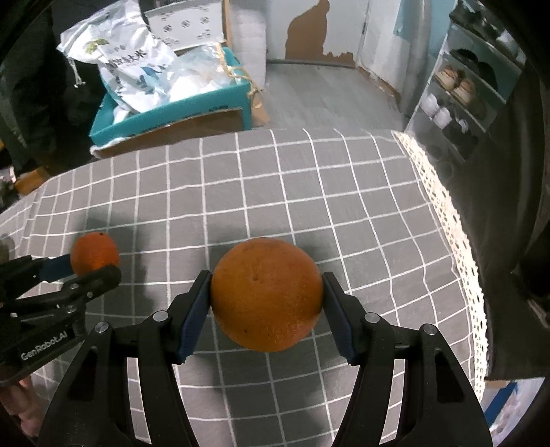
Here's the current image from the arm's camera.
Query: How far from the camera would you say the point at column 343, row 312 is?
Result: Approx. 7.9 cm.
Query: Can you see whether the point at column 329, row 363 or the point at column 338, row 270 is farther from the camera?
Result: The point at column 338, row 270.
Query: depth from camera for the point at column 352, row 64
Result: Approx. 123.7 cm.
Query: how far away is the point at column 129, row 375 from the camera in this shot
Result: Approx. 12.8 cm.
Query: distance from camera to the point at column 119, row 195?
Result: Approx. 20.7 cm.
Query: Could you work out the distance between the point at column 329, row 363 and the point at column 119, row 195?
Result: Approx. 28.0 cm.
